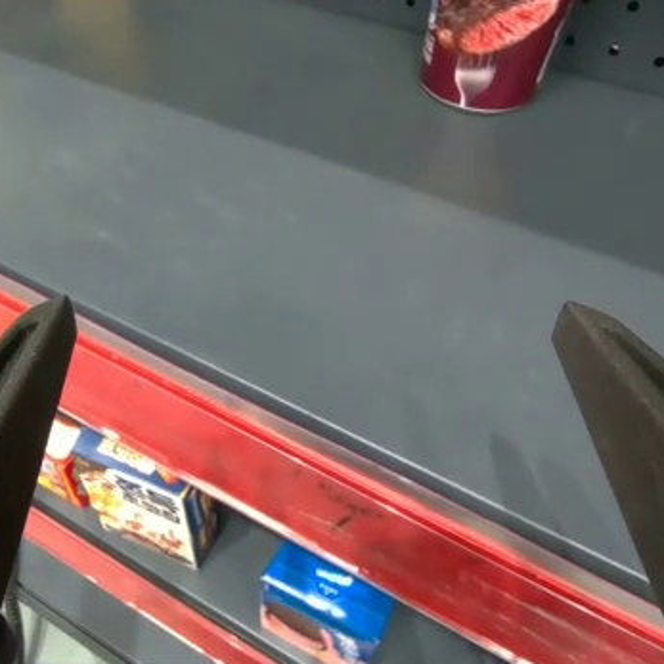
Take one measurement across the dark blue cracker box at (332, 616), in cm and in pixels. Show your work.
Real size ≈ 9.8 cm
Edge pixels: (263, 579), (379, 641)
Size in the image = √((379 − 263)² + (641 − 579)²) = 132 px
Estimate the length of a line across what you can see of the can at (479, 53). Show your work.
Real size ≈ 7.0 cm
Edge pixels: (423, 53), (550, 53)
Size in the image = 550 − 423 = 127 px
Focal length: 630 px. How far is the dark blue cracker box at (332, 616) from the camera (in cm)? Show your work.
Depth = focal length × real size ÷ size in the image = 630 × 9.8 ÷ 132 = 46.8 cm
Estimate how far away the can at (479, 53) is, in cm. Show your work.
Depth = focal length × real size ÷ size in the image = 630 × 7.0 ÷ 127 = 34.7 cm
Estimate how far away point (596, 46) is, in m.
0.40
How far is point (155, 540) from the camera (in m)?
0.60
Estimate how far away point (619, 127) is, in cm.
37.8
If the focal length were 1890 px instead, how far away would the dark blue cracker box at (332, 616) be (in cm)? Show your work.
Depth = focal length × real size ÷ size in the image = 1890 × 9.8 ÷ 132 = 140.3 cm
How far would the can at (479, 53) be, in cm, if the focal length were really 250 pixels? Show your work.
Depth = focal length × real size ÷ size in the image = 250 × 7.0 ÷ 127 = 13.8 cm
